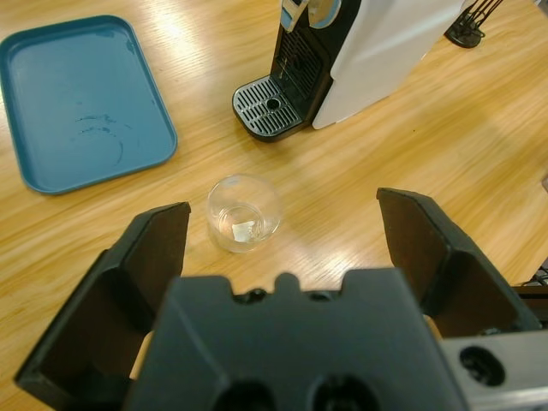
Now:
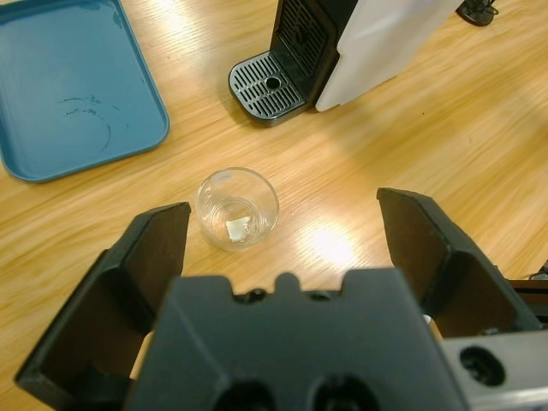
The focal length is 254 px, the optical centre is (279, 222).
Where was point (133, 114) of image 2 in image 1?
[143, 132]
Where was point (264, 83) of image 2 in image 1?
[264, 104]
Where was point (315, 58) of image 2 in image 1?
[311, 82]
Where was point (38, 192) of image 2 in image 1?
[53, 203]
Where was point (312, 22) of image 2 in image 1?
[308, 50]
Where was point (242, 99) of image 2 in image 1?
[245, 119]
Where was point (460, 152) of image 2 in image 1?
[450, 166]
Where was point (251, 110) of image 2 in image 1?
[252, 128]
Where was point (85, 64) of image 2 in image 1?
[100, 86]
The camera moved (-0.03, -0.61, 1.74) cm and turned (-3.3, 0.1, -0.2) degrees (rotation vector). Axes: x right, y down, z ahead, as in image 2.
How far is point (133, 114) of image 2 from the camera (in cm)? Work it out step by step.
Match in image 1: (143, 132)
Lens distortion: small
With the camera's turn undone = (143, 132) rotated by (3.3, -0.1, 0.2) degrees = (140, 115)
Parallax in x = 140 - 133 = 7 px, too small to triangulate
Depth ≈ 29.6 cm
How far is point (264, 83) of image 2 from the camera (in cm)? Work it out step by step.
Match in image 1: (264, 104)
Lens distortion: small
With the camera's turn undone = (264, 104) rotated by (3.3, -0.1, 0.2) degrees = (264, 86)
Parallax in y = 86 - 83 = 3 px, too small to triangulate
Depth ≈ 31.6 cm
